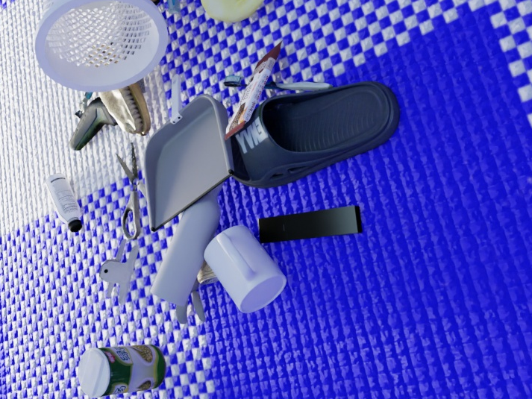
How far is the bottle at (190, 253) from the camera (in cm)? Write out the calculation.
Edges: (218, 186), (170, 303)
Actual size across the line of sight ≈ 17.6 cm
Size in the image = sqrt((218 - 170)^2 + (303 - 186)^2) = 126 px
Focal length ≈ 680 px
Distance = focal length * actual size / size in the image = 680 * 17.6 / 126 = 95.0 cm
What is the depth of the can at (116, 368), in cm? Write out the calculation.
Edges: (76, 374), (166, 367)
Actual size across the line of sight ≈ 13.1 cm
Size in the image = sqrt((166 - 76)^2 + (374 - 367)^2) = 90 px
Distance = focal length * actual size / size in the image = 680 * 13.1 / 90 = 99.0 cm
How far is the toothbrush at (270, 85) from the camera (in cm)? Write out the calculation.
Edges: (223, 80), (331, 87)
Actual size across the line of sight ≈ 15.3 cm
Size in the image = sqrt((331 - 223)^2 + (87 - 80)^2) = 108 px
Distance = focal length * actual size / size in the image = 680 * 15.3 / 108 = 96.3 cm
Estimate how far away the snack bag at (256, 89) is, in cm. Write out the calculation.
Edges: (278, 43), (231, 136)
Actual size across the line of sight ≈ 14.4 cm
Size in the image = sqrt((278 - 231)^2 + (136 - 43)^2) = 104 px
Distance = focal length * actual size / size in the image = 680 * 14.4 / 104 = 94.2 cm
